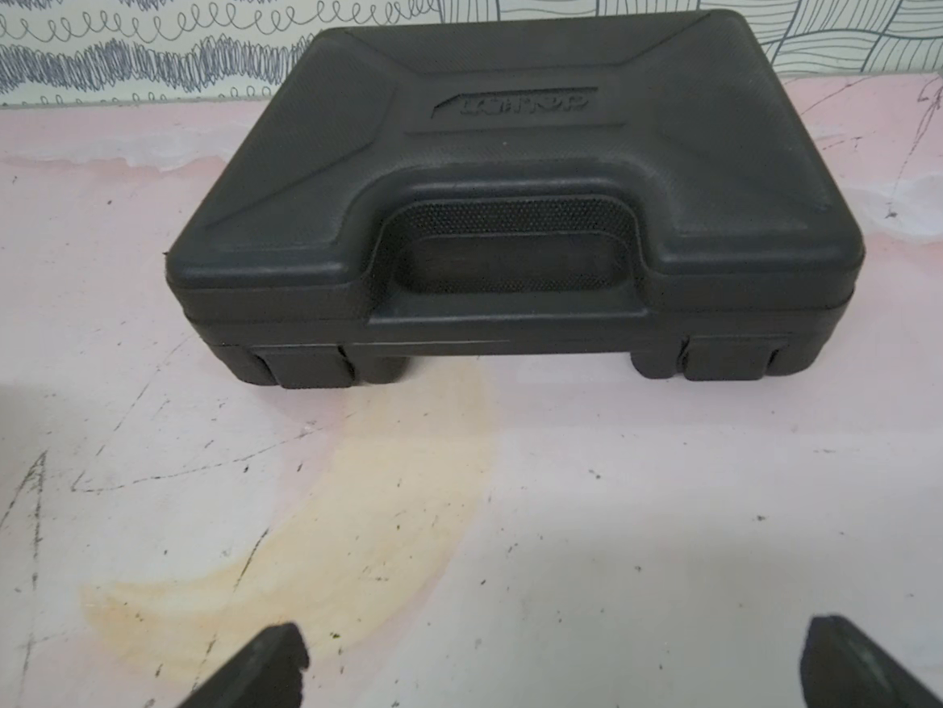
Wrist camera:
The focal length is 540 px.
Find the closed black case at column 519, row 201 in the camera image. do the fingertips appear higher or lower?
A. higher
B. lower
B
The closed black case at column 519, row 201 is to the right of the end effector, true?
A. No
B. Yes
A
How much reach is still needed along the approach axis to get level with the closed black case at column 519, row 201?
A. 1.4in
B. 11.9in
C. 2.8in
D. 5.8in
D
